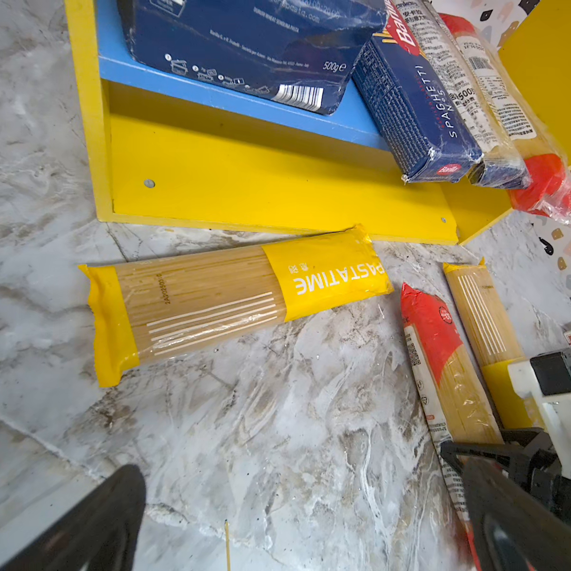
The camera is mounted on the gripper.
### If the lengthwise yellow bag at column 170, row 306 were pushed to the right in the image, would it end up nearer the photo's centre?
yes

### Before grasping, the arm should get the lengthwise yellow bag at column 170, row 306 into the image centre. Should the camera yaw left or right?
left

